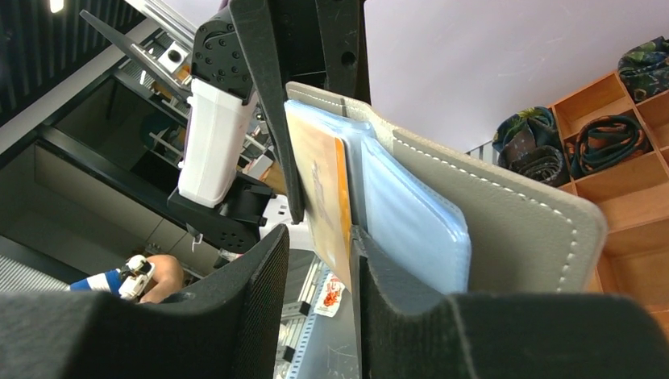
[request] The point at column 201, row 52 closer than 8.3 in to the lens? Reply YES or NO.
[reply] NO
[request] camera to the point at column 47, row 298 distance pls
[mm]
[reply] Approximately 33 mm.
